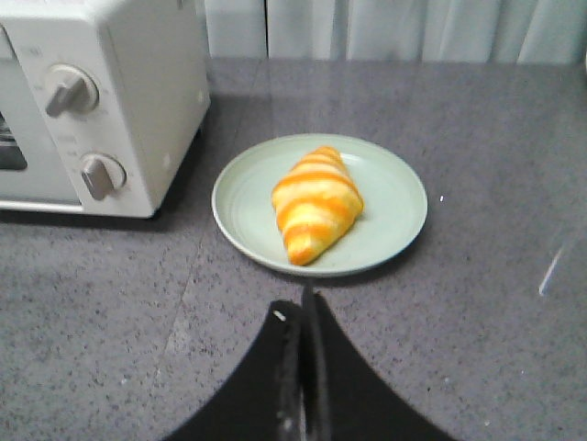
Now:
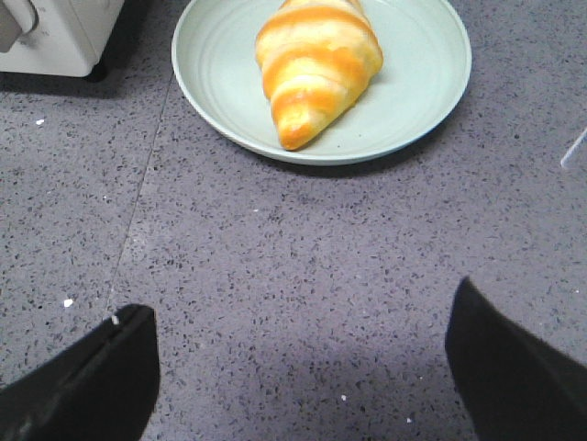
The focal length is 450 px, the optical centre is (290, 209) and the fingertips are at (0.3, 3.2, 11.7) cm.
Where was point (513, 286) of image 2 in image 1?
[471, 368]
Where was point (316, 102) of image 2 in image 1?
[315, 233]
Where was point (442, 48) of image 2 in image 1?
[407, 197]
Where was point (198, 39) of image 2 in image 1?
[230, 191]
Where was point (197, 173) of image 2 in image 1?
[226, 284]
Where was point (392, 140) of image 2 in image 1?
[373, 259]
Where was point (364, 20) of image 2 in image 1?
[348, 180]
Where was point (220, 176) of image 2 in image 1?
[243, 287]
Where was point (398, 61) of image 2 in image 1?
[374, 206]
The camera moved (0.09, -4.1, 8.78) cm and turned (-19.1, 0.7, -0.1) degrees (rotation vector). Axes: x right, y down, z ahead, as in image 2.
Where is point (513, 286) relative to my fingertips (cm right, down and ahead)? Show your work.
In image 1: (471, 368)
Lens distortion: small
Without the rotation = (471, 368) rotated by (19.1, -0.7, 0.1) degrees = (454, 212)
Disparity in y = 212 − 286 = -74 px
Pixels from centre = 212 − 209 = 3 px
Depth = (focal length × move down − pixels from centre × move ahead) ÷ disparity = (450 × (-4.1) − 3 × 8.78) ÷ (-74) = (-1845 − 26.34) ÷ (-74) = -1871.34 ÷ (-74) = 25.3 cm
Right of the camera ≈ 12.4 cm
Down from the camera ≈ 4.2 cm
From the fingertips = (right, down, depth) − fingertips = (12.4, 4.2, 25.3) − (0.3, 3.2, 11.7) = (12.1, 1.0, 13.6) cm
Is that point where the fingertips would close? no
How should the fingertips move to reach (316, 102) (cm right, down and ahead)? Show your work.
In image 1: (315, 233)
Lens distortion: small, but there's too little parallax to triangulate reliably
Depth by eye ≈ 27.1 cm
Right of the camera = (x − centre x) × depth ÷ focal length = (316 − 290) × 27.1 ÷ 450 = 1.6 cm
Down from the camera = (y − centre y) × depth ÷ focal length = (102 − 209) × 27.1 ÷ 450 = -6.4 cm
From the fingertips = (right, down, depth) − fingertips = (1.6, -6.4, 27.1) − (0.3, 3.2, 11.7) = (1.3, -9.6, 15.4) cm
Is that point where the fingertips would close? no
